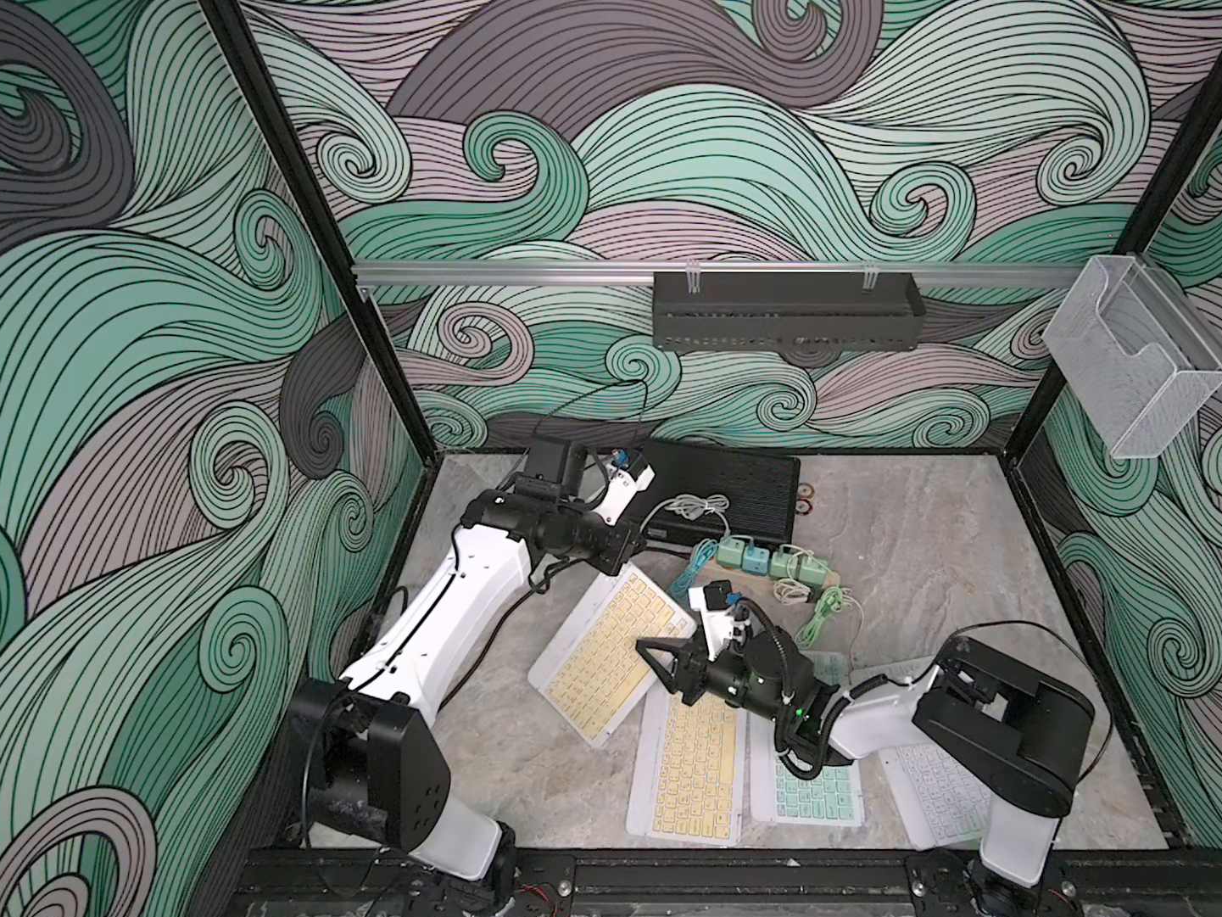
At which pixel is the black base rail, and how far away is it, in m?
(285, 879), 0.770 m
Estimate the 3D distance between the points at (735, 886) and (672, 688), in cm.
25.9
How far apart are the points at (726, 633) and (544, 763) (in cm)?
33.3
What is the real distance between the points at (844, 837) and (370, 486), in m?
0.929
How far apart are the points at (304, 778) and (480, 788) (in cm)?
43.6
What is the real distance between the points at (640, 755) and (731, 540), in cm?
34.5
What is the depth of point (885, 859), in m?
0.780
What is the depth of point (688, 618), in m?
0.796
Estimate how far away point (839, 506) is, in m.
1.152
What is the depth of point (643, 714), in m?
0.891
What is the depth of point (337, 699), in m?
0.432
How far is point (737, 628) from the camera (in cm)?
74.6
